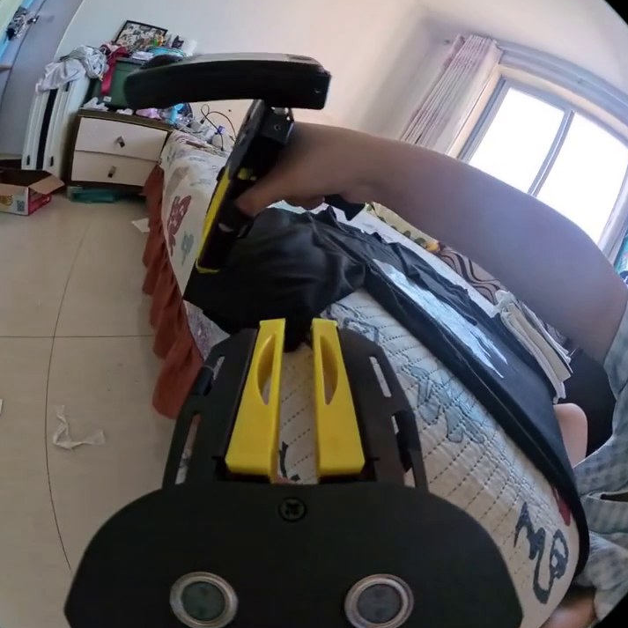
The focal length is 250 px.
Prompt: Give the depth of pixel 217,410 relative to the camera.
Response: 2.8 inches

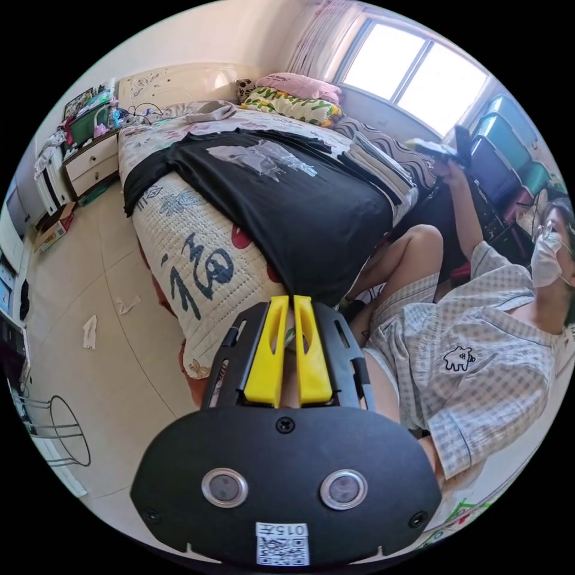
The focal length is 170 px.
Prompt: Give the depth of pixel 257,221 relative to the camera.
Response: 8.2 inches

